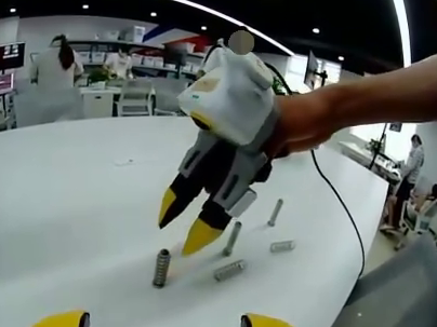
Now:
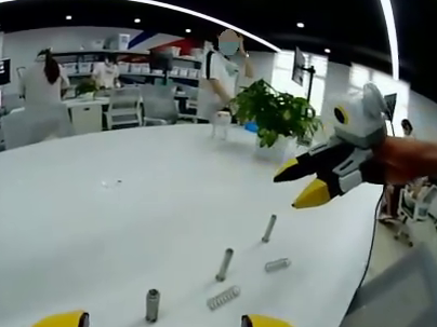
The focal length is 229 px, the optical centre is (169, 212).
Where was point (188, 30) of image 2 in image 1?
[204, 28]
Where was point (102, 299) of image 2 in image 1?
[109, 263]
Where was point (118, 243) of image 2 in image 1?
[128, 214]
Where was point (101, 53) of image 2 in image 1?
[115, 44]
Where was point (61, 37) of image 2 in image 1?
[76, 25]
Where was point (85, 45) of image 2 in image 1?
[100, 35]
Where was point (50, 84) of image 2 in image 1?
[64, 70]
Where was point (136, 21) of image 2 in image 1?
[153, 14]
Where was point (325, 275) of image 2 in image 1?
[327, 262]
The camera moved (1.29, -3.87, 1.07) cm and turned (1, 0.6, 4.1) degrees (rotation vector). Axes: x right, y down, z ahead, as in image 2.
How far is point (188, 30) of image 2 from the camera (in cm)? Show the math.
Match in image 1: (204, 28)
Lens distortion: too large to triangulate
Depth ≈ 489.4 cm
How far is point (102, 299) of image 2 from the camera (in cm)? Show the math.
Match in image 1: (109, 263)
Lens distortion: too large to triangulate
Depth ≈ 29.3 cm
